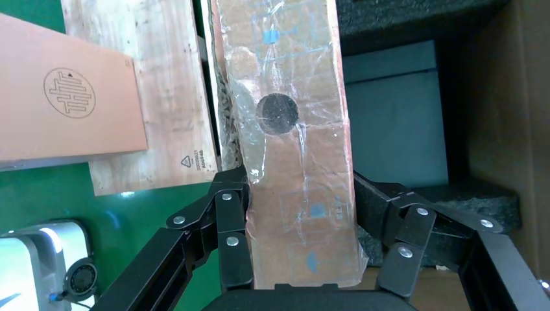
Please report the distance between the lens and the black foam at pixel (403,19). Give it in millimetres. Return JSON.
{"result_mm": 319}
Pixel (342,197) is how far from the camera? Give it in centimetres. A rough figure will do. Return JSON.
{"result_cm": 14}
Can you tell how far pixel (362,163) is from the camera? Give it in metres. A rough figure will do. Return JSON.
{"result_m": 0.45}
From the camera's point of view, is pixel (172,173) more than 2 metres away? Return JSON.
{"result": false}
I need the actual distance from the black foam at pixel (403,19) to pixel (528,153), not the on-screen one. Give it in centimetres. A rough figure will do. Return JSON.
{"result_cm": 20}
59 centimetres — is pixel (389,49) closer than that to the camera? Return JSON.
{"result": true}
